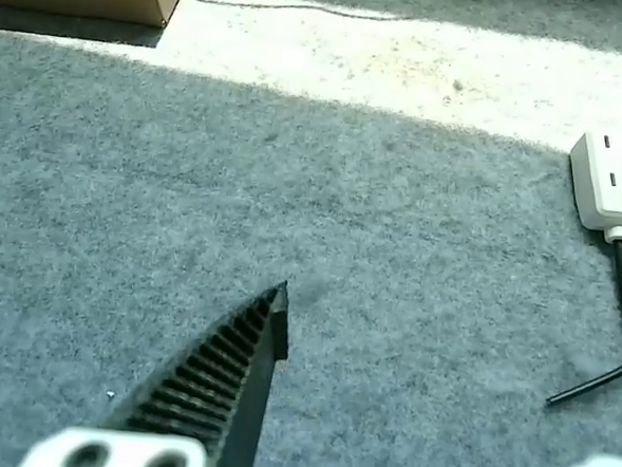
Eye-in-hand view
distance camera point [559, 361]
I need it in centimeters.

About 20.0 cm.

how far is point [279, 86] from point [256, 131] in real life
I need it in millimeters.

About 36 mm.

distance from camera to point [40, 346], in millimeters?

About 204 mm.

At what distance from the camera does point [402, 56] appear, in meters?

About 0.286 m.

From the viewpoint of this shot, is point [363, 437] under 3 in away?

No.

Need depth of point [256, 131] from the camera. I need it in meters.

About 0.259 m.

